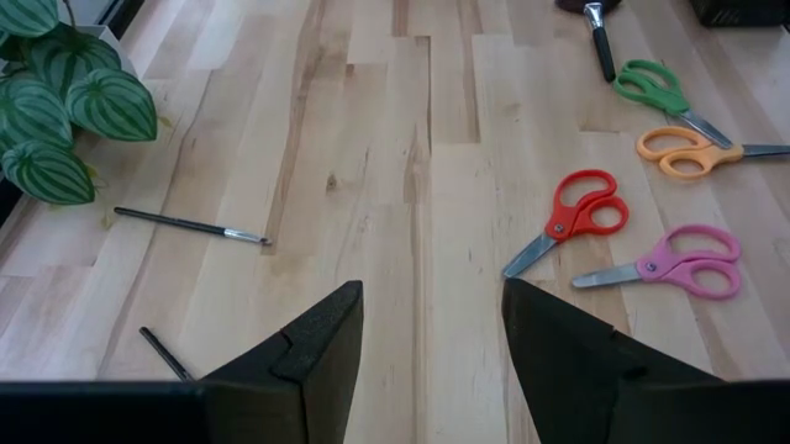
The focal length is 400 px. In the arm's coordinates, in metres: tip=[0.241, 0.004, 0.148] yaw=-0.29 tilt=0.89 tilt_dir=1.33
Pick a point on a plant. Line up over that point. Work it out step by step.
Plant: at (67, 86)
Going straight down, the gripper lands at: (431, 390)
Gap right in the picture ≈ -0.273 m
Gap up in the picture ≈ 0.211 m
Picture right, in the arm's axes = (cos(yaw), sin(yaw)) = (cos(-0.29), sin(-0.29)) = (0.958, -0.286)
Picture up, in the arm's axes = (-sin(yaw), cos(yaw)) = (0.286, 0.958)
Move = gap right × picture right + gap up × picture up = -0.273 × (0.958, -0.286) + 0.211 × (0.286, 0.958) = (-0.201, 0.280) m
New position = tip + move = (0.241, 0.004) + (-0.201, 0.280) = (0.040, 0.284) m
Length of the move = √((-0.201)² + 0.280²) = 0.345 m
Already lined up (within 0.02 m)? 0.345 ≥ 0.02, so no
